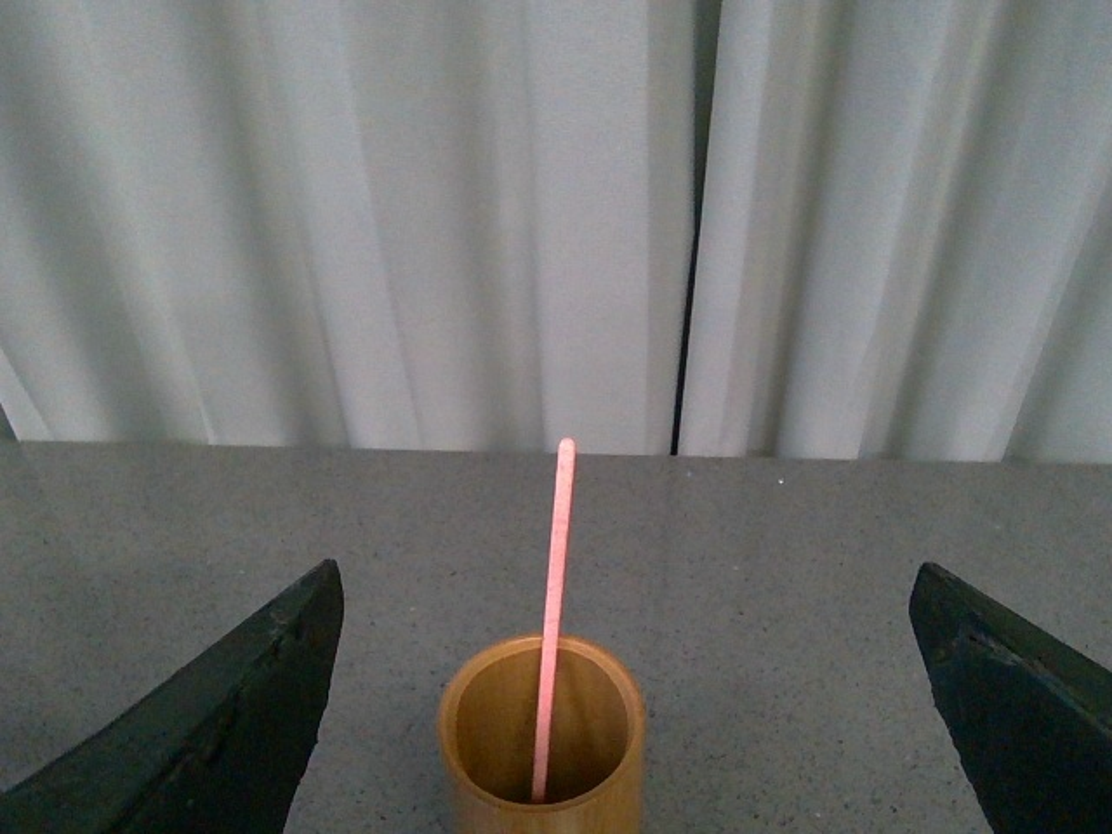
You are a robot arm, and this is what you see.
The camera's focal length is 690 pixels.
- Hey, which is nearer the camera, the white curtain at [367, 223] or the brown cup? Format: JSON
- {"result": "brown cup"}
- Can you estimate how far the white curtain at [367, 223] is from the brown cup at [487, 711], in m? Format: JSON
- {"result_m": 0.402}
